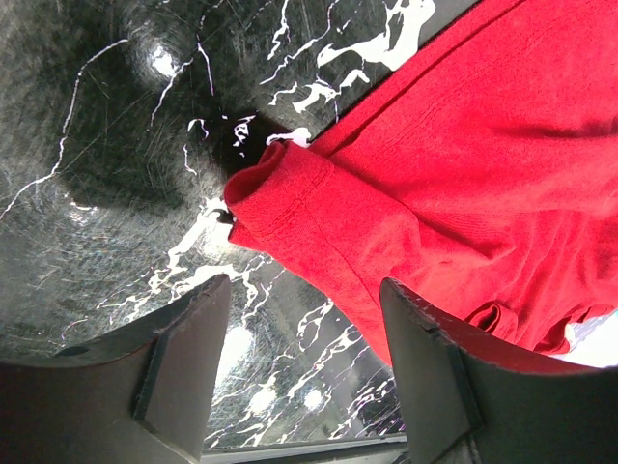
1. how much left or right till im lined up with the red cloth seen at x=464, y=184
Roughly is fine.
right 9 centimetres
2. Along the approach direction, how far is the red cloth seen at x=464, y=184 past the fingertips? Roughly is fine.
roughly 8 centimetres
